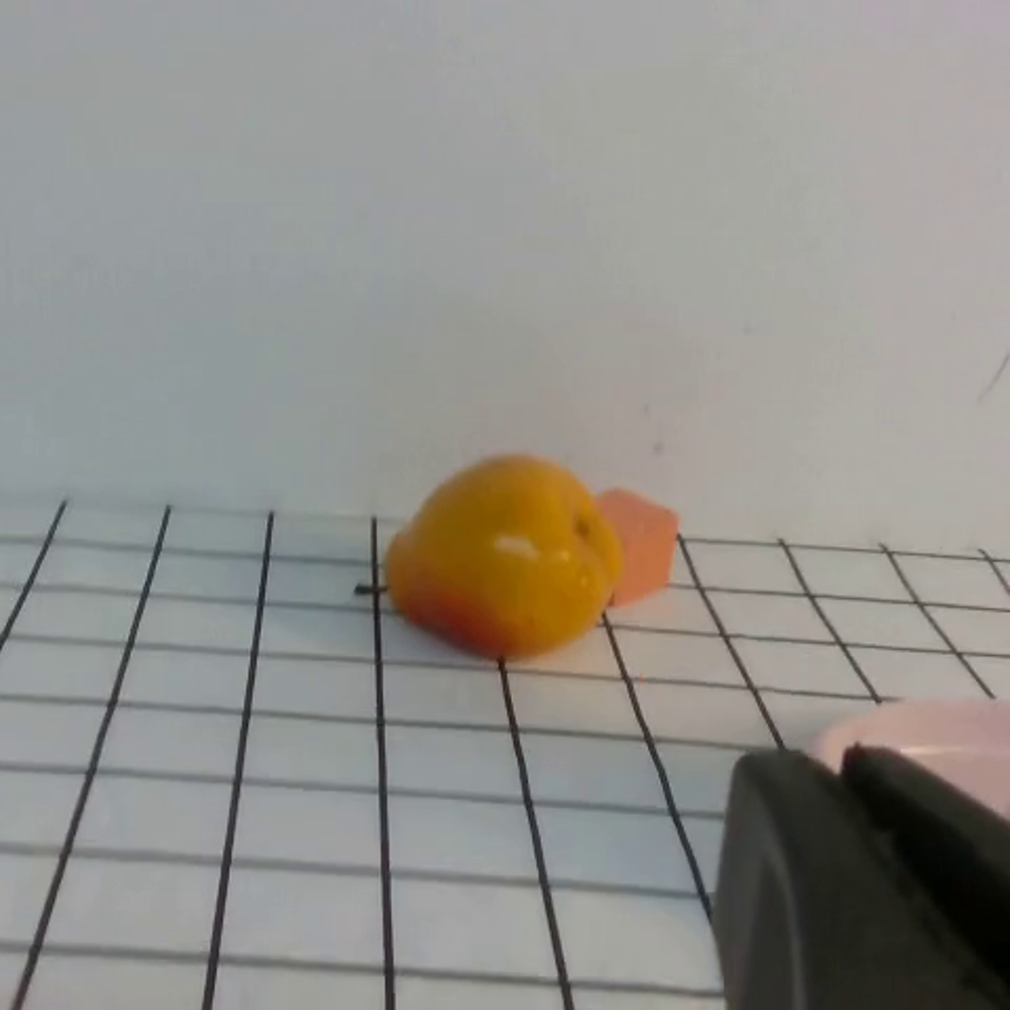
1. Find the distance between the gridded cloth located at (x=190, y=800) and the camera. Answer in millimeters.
Relative to the camera, the gridded cloth located at (x=190, y=800) sits at a depth of 412 millimeters.
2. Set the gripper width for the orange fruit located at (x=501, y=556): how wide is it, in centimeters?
A grasp on the orange fruit located at (x=501, y=556) requires a jaw opening of about 7.8 centimeters.
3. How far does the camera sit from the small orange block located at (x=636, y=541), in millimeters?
Looking through the camera, the small orange block located at (x=636, y=541) is about 537 millimeters away.
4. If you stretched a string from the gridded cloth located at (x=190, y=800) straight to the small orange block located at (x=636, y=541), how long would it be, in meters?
The gridded cloth located at (x=190, y=800) and the small orange block located at (x=636, y=541) sit about 0.227 meters from each other.
